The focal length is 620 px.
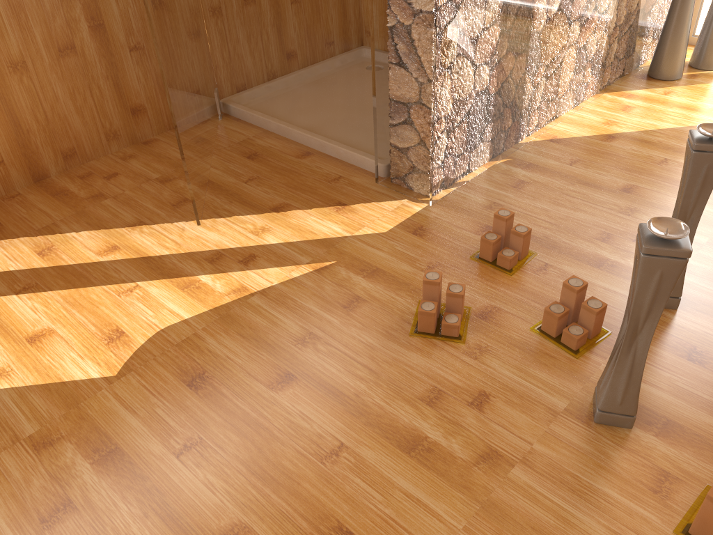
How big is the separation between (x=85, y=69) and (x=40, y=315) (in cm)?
106

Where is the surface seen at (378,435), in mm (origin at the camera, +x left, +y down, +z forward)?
(-47, 358, 1316)

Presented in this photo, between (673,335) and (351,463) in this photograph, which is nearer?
(351,463)

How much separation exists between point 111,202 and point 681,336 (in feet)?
6.01

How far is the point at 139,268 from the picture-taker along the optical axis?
1848 mm

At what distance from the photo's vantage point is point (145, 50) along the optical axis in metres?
2.43

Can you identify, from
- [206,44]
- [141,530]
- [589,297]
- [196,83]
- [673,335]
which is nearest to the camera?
[141,530]

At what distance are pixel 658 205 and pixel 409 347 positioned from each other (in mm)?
1041

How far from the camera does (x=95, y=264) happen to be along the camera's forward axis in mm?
1877

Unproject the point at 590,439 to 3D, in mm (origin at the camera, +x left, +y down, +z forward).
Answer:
(-486, 357, 1284)

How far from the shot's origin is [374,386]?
1.43 metres

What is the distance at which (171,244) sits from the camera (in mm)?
1943

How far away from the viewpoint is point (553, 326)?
151 cm

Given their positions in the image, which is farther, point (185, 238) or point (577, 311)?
point (185, 238)

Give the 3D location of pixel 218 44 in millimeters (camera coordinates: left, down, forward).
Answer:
(596, -959, 2661)

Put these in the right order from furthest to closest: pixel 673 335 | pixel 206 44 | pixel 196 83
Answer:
pixel 206 44, pixel 196 83, pixel 673 335

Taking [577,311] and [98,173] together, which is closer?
[577,311]

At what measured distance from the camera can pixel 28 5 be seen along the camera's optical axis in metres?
2.08

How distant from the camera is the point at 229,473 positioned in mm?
1260

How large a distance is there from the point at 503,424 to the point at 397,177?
1024 mm

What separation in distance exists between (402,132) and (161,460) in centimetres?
122

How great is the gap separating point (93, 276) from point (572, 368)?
4.45ft

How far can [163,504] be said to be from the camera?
121cm
